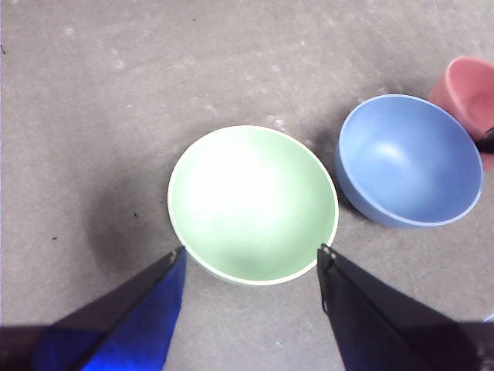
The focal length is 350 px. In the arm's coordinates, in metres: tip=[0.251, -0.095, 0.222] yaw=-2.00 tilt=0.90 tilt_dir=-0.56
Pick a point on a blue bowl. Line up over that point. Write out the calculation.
Blue bowl: pixel (408, 158)
Going straight down, the gripper lands at: (216, 336)
Error right in the image ≈ 0.224 m
Error up in the image ≈ 0.200 m
Image right, in the arm's axes = (cos(yaw), sin(yaw)) = (cos(-2.00), sin(-2.00)) = (-0.416, -0.909)
Image up, in the arm's axes = (-sin(yaw), cos(yaw)) = (0.909, -0.416)
Move = error right * image right + error up * image up = 0.224 * (-0.416, -0.909) + 0.200 * (0.909, -0.416) = (0.089, -0.287) m
Goal = tip + move = (0.251, -0.095) + (0.089, -0.287) = (0.340, -0.382) m
Length of the move = sqrt(0.089^2 + (-0.287)^2) = 0.300 m
Lined up before the move (within 0.02 m)? 0.300 >= 0.02, so no
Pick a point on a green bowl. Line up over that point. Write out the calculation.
Green bowl: pixel (254, 205)
Going straight down, the gripper lands at: (216, 336)
Error right in the image ≈ 0.034 m
Error up in the image ≈ 0.128 m
Image right, in the arm's axes = (cos(yaw), sin(yaw)) = (cos(-2.00), sin(-2.00)) = (-0.416, -0.909)
Image up, in the arm's axes = (-sin(yaw), cos(yaw)) = (0.909, -0.416)
Move = error right * image right + error up * image up = 0.034 * (-0.416, -0.909) + 0.128 * (0.909, -0.416) = (0.102, -0.084) m
Goal = tip + move = (0.251, -0.095) + (0.102, -0.084) = (0.353, -0.179) m
Length of the move = sqrt(0.102^2 + (-0.084)^2) = 0.132 m
Lined up before the move (within 0.02 m)? 0.132 >= 0.02, so no
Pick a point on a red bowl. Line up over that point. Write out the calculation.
Red bowl: pixel (466, 90)
Going straight down, the gripper lands at: (216, 336)
Error right in the image ≈ 0.291 m
Error up in the image ≈ 0.275 m
Image right, in the arm's axes = (cos(yaw), sin(yaw)) = (cos(-2.00), sin(-2.00)) = (-0.416, -0.909)
Image up, in the arm's axes = (-sin(yaw), cos(yaw)) = (0.909, -0.416)
Move = error right * image right + error up * image up = 0.291 * (-0.416, -0.909) + 0.275 * (0.909, -0.416) = (0.129, -0.379) m
Goal = tip + move = (0.251, -0.095) + (0.129, -0.379) = (0.380, -0.474) m
Length of the move = sqrt(0.129^2 + (-0.379)^2) = 0.400 m
Lined up before the move (within 0.02 m)? 0.400 >= 0.02, so no
